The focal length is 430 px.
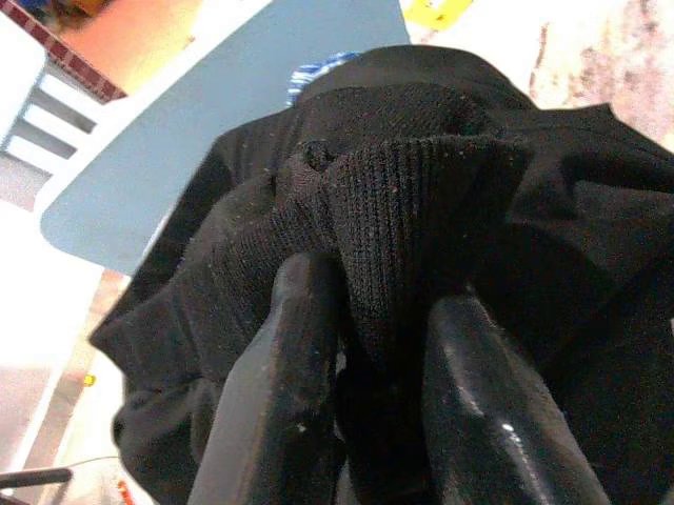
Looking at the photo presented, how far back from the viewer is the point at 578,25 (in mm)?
882

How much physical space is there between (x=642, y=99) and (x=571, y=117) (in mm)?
762

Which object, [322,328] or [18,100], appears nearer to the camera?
[322,328]

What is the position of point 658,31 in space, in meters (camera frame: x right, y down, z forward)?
(0.606, -0.415, 0.800)

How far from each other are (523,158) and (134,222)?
347mm

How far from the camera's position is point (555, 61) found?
0.872 metres

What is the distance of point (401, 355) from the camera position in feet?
0.260

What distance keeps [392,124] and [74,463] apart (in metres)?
1.261

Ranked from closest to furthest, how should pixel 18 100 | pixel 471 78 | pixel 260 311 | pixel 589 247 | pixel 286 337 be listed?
pixel 286 337 → pixel 260 311 → pixel 589 247 → pixel 471 78 → pixel 18 100

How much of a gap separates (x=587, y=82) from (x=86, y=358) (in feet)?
4.398

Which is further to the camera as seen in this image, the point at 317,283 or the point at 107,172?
the point at 107,172

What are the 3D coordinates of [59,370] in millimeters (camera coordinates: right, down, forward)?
(-711, 306, 1093)

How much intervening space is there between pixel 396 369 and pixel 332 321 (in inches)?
0.76

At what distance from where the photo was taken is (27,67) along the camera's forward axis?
981 millimetres

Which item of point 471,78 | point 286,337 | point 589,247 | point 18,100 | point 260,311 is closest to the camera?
point 286,337

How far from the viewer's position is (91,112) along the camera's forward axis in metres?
1.093

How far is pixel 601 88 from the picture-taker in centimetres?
80.5

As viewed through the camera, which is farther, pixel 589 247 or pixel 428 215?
pixel 589 247

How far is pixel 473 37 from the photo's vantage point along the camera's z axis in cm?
99.7

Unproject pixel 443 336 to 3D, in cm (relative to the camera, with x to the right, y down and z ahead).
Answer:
(1.7, 1.3, 6.7)

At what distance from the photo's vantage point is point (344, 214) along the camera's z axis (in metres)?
0.075

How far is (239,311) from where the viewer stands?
120mm
